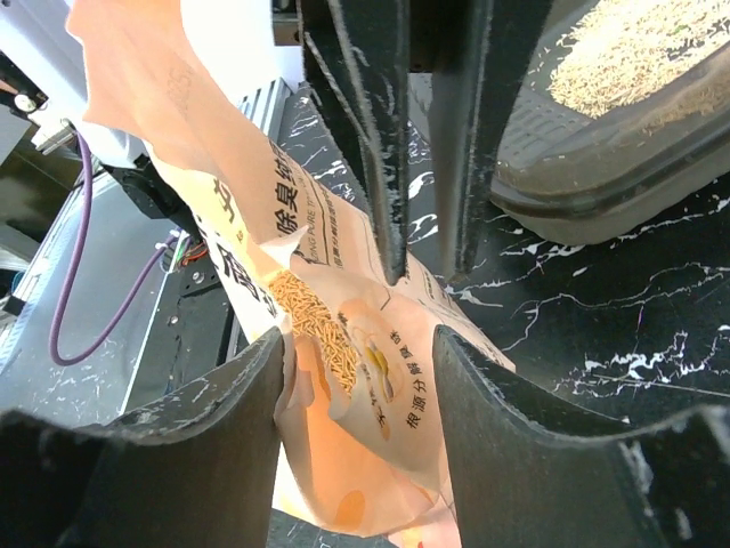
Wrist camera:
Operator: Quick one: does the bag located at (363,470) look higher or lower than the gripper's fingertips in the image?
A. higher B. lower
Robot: B.
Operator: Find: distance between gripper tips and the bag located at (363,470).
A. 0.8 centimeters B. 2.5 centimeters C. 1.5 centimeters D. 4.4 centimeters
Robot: D.
